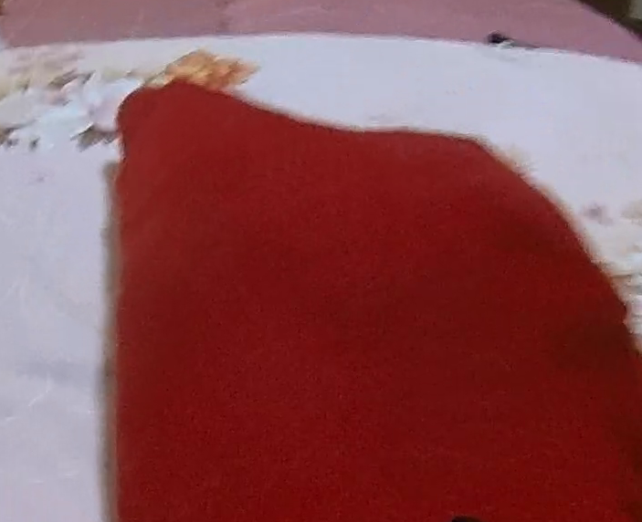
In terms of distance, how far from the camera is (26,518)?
0.210 meters

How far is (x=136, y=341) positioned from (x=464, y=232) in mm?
141

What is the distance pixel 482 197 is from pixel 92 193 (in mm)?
214

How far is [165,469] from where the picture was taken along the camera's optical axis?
0.195 metres

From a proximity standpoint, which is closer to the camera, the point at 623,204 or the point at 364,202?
the point at 364,202

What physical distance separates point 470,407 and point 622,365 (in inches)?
2.79

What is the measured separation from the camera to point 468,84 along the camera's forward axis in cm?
53.5

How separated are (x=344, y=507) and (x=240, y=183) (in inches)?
6.02

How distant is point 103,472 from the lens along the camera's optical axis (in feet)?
0.757

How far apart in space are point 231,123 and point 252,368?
0.158 m

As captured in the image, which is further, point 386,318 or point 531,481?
point 386,318

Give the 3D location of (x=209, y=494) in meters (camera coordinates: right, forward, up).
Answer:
(-0.031, 0.186, -0.067)

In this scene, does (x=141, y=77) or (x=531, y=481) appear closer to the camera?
(x=531, y=481)

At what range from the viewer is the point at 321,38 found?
1.929 ft

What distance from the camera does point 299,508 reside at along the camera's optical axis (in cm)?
18.5

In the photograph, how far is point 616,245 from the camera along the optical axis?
0.380 meters

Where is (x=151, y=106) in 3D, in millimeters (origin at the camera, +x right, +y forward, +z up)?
(-90, 359, 86)

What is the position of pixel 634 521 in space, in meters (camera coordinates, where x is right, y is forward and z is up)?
(0.110, 0.205, -0.084)

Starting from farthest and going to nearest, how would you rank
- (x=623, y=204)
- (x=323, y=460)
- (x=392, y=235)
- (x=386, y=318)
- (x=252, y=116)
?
(x=623, y=204)
(x=252, y=116)
(x=392, y=235)
(x=386, y=318)
(x=323, y=460)

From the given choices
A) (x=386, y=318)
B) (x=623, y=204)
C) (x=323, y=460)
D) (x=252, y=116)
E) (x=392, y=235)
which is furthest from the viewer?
(x=623, y=204)

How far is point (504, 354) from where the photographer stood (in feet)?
0.792

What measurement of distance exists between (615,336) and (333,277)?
114mm

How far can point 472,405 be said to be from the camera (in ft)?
0.733
